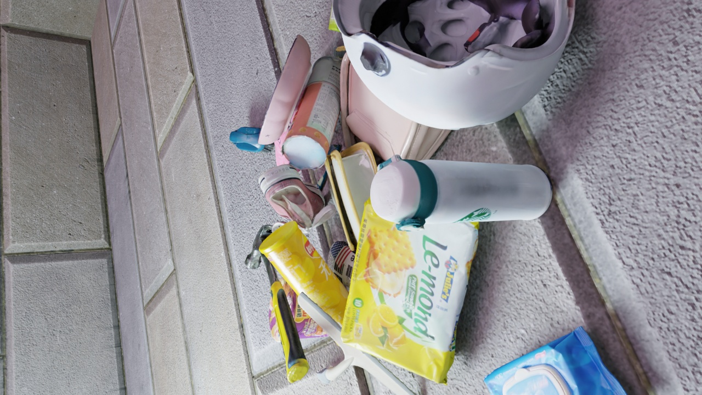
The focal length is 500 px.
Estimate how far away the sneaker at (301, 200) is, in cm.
85.1
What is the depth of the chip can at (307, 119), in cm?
80.8
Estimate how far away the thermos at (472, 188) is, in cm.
53.2
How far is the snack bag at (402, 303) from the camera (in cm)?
68.2
